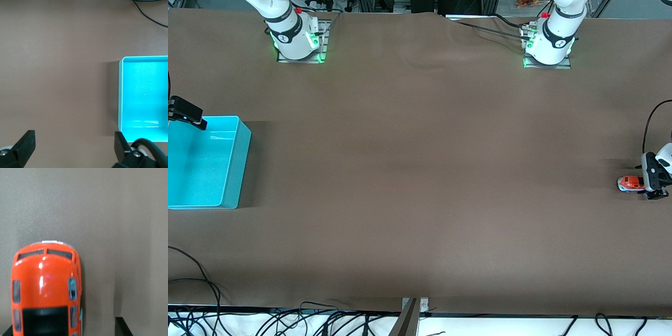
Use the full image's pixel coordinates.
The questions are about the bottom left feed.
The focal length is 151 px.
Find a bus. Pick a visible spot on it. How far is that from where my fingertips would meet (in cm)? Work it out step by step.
Where the fingertips would meet: at (71, 320), depth ≈ 16.4 cm
Bus: at (46, 300), depth ≈ 10.5 cm
Forward = object depth - fingertip depth = 10.5 - 16.4 = -5.9 cm
Right of the fingertips ≈ -1.3 cm
Down from the fingertips ≈ -3.6 cm
Distance = √(forward² + right² + down²) = √((-5.9)² + (-1.3)² + (-3.6)²) = 7.0 cm
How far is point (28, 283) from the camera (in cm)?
10.4
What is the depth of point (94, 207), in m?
0.141
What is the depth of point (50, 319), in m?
0.106
